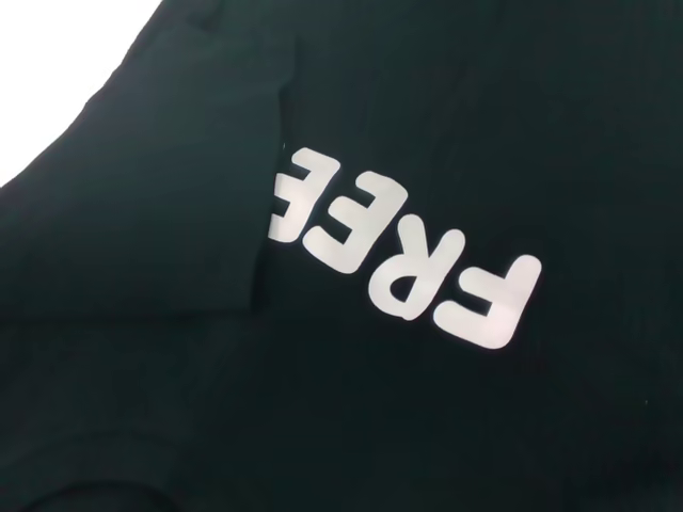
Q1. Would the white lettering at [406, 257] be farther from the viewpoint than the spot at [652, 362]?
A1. yep

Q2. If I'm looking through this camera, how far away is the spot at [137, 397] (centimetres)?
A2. Around 30.7 centimetres.

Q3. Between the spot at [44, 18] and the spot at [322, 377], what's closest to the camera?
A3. The spot at [322, 377] sits closer.

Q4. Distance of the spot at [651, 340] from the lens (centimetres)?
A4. The depth is 25.6 centimetres.

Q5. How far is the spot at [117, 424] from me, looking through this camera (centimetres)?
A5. The depth is 30.3 centimetres.

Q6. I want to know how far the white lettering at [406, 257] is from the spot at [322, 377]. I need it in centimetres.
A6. About 6.7 centimetres apart.

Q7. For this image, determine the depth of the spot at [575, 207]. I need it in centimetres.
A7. That's 29.0 centimetres.

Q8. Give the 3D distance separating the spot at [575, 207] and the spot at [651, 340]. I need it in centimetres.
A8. Around 6.7 centimetres, point to point.

